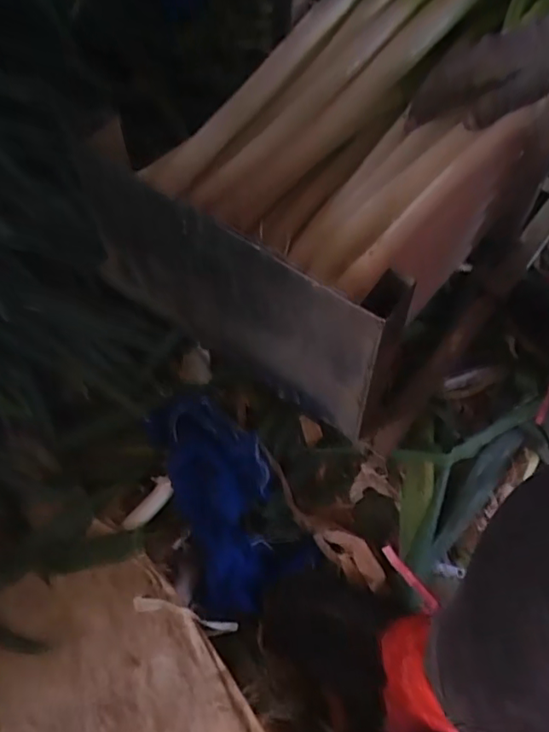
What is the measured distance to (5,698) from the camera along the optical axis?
52.3 cm

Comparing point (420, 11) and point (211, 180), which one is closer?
point (211, 180)

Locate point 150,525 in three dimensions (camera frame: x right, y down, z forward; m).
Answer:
(-0.132, 0.170, 0.611)

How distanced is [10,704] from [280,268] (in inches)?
18.26

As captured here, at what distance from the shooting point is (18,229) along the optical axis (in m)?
0.638

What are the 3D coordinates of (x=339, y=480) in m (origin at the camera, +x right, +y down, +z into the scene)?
(0.076, 0.134, 0.674)

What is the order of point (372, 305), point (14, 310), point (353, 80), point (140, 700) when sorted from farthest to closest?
point (14, 310), point (353, 80), point (140, 700), point (372, 305)

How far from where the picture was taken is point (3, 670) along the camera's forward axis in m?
0.540

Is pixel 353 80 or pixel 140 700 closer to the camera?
pixel 140 700

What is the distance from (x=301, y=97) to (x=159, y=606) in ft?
1.653

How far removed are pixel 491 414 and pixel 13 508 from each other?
568 millimetres

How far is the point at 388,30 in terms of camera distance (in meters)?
0.585

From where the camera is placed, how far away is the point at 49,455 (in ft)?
2.216

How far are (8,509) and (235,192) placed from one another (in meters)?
0.419

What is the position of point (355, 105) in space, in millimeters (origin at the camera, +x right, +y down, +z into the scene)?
(81, -262, 579)

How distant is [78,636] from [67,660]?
0.021 meters

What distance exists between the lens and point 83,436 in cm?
69.9

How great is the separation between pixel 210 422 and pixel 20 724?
329 millimetres

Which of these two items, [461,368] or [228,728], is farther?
[461,368]

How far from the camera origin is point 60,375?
26.94 inches

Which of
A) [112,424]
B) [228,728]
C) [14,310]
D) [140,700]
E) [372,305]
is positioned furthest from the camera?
[112,424]

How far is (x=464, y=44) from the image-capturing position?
624 mm

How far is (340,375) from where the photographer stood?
414 millimetres
